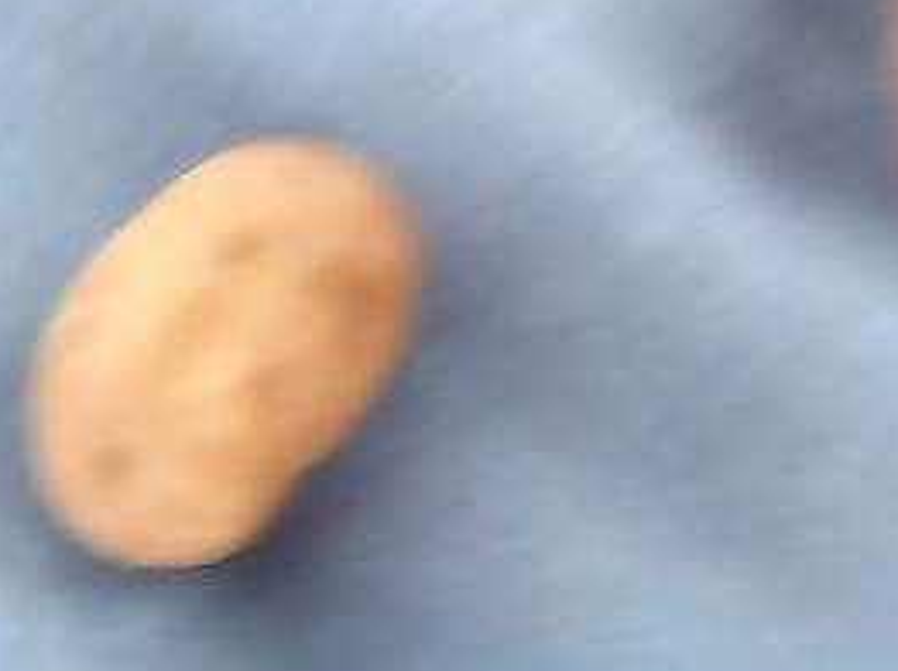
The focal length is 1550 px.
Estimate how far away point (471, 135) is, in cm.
36.2
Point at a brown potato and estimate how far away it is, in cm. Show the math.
Position in the image: (227, 337)
Edge pixels: (66, 523), (372, 167)
Size in the image = sqrt((372 - 66)^2 + (523 - 167)^2) = 469 px
Actual size: about 9.5 cm
Distance from the camera = focal length * actual size / size in the image = 1550 * 9.5 / 469 = 31.4 cm
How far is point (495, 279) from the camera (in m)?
0.347
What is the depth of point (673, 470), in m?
0.322
